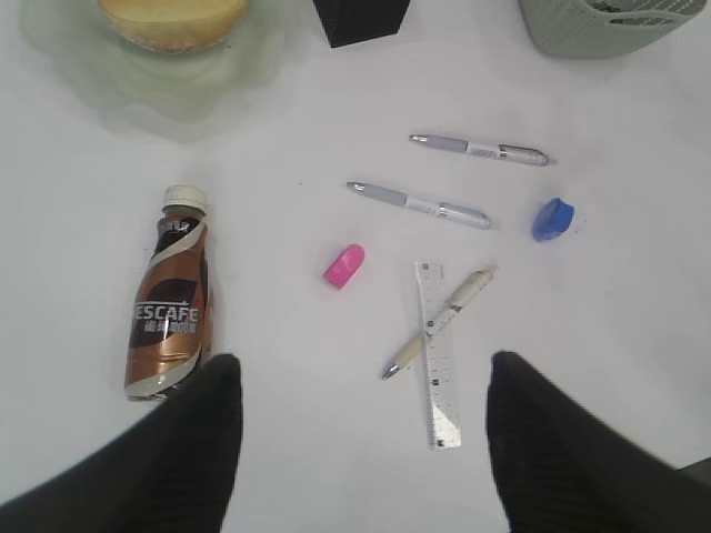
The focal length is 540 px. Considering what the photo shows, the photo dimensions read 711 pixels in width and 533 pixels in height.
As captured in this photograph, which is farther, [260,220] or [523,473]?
[260,220]

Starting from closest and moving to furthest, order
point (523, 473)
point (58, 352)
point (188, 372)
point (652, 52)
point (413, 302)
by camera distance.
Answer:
1. point (523, 473)
2. point (188, 372)
3. point (58, 352)
4. point (413, 302)
5. point (652, 52)

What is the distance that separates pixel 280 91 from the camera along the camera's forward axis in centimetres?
50.4

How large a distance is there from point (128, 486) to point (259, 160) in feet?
1.421

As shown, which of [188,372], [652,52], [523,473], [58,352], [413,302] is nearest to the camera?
[523,473]

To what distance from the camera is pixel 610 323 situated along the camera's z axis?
51.5cm

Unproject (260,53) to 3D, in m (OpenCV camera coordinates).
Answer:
(-0.084, -0.169, 0.479)

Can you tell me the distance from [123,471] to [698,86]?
27.09 inches

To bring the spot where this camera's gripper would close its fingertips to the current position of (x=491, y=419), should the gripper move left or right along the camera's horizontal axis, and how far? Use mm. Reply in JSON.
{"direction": "right", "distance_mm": 26}

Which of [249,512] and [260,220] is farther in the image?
[260,220]

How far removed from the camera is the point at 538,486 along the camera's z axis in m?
0.093

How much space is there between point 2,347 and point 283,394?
21.5 centimetres

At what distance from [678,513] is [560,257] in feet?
1.585

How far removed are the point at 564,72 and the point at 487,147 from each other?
0.132m

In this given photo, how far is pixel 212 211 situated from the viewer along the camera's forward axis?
469 millimetres

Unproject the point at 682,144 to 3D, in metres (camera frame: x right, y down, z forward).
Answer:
(0.340, -0.107, 0.575)

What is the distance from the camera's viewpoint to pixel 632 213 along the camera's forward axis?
546 millimetres

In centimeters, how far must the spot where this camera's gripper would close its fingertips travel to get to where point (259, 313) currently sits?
34.8

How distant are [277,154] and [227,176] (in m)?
0.048

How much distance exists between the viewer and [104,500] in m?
0.068

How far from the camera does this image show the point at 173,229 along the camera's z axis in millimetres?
417

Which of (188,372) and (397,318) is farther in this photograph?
(397,318)

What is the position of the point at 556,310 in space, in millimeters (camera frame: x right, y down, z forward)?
(185, 58, 508)

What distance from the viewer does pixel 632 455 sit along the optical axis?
0.079 meters

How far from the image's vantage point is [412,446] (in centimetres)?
45.7

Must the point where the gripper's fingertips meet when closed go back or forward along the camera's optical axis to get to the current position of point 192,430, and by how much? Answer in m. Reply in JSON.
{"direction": "back", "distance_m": 0.032}

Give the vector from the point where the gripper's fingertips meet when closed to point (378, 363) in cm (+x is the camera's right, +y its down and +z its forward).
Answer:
(1.6, 6.8, 34.6)
